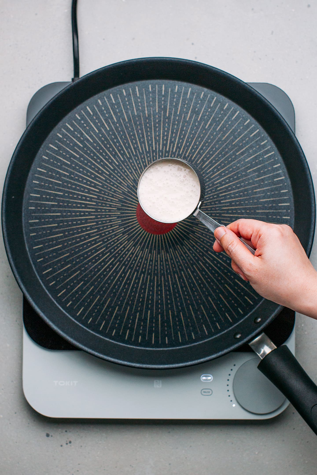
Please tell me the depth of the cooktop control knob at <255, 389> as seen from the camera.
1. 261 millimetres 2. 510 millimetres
2.

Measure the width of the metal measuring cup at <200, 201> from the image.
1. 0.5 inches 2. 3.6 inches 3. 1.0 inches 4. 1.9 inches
4.

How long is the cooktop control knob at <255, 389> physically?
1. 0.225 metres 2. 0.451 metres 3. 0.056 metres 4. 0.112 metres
3.

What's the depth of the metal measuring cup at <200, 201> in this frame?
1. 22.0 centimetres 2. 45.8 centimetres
2.

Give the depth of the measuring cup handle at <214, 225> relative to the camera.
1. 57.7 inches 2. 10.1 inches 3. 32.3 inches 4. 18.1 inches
4.

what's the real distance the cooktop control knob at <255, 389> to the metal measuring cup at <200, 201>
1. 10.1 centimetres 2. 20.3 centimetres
2.

